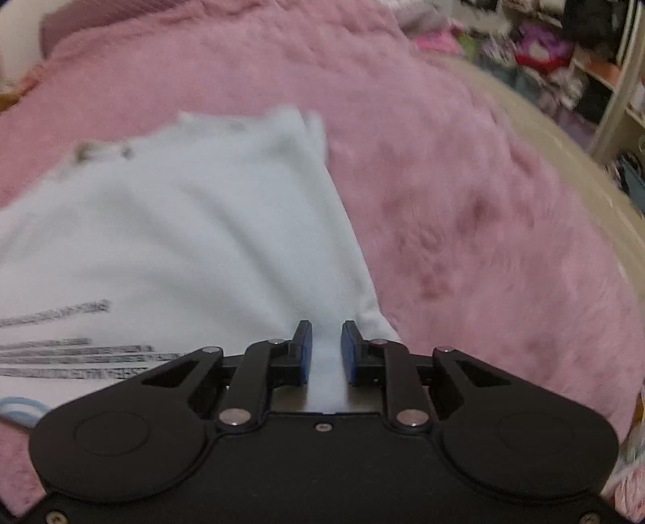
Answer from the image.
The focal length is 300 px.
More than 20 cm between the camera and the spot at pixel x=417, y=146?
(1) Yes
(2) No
(1) Yes
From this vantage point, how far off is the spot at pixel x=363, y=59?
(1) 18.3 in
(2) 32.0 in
(1) 18.3 in
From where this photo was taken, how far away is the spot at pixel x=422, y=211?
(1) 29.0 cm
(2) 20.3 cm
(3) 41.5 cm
(2) 20.3 cm
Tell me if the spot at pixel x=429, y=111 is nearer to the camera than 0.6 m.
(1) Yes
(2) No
(1) Yes
